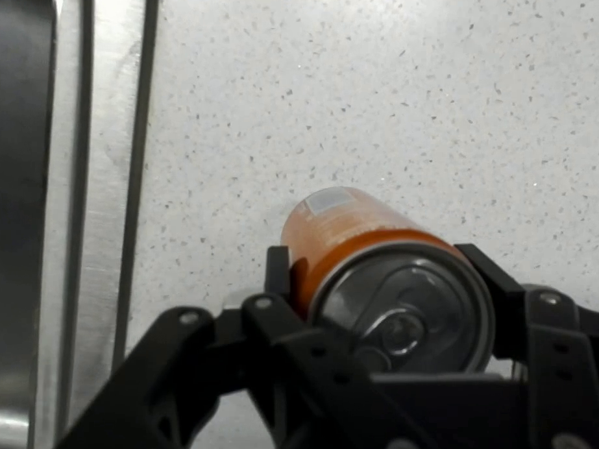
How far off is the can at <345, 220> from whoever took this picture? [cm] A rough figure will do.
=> The camera is 16 cm from the can at <345, 220>.
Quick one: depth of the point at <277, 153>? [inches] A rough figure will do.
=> 10 in or so.
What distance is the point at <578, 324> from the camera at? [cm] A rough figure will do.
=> Around 12 cm.
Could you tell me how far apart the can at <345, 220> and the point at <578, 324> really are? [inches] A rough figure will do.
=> It's about 3 in.
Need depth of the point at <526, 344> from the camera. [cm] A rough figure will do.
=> Its depth is about 10 cm.
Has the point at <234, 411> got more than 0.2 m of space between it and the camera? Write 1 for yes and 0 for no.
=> 1
